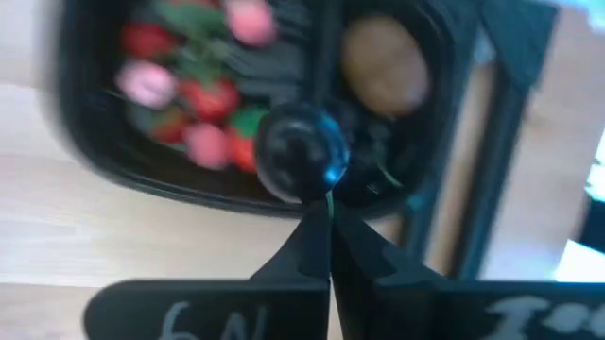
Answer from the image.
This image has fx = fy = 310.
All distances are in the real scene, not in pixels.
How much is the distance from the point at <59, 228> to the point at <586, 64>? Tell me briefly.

They're about 17.8 in apart.

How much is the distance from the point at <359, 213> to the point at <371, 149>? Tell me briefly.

They're about 1.9 in apart.

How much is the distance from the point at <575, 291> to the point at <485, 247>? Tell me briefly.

They're about 10.7 in apart.

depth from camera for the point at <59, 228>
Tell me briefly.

Somewhere near 9.2 in.

